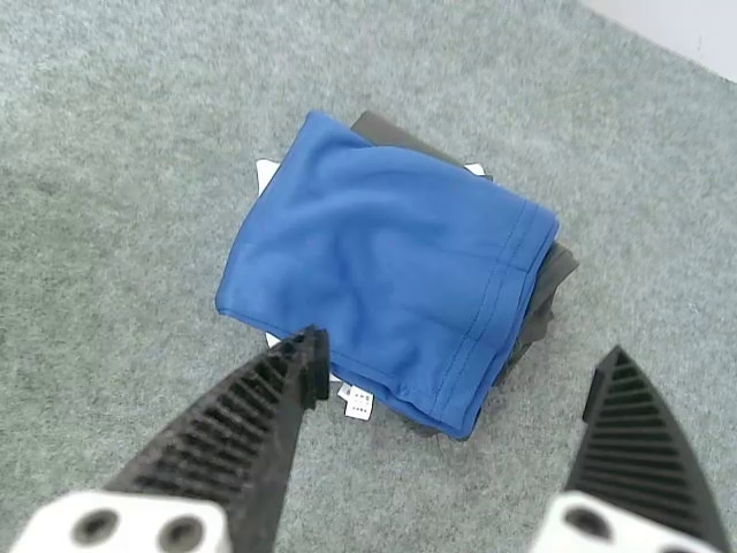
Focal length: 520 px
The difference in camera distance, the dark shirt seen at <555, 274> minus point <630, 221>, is -11.5 centimeters.
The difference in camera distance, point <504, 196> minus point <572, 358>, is -7.9 centimeters.
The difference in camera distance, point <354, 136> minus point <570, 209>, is -10.0 centimeters.
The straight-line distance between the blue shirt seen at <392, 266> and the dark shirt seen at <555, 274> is 10.1 centimeters.
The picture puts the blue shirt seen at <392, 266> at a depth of 28.5 centimeters.
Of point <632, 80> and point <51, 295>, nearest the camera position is point <51, 295>.
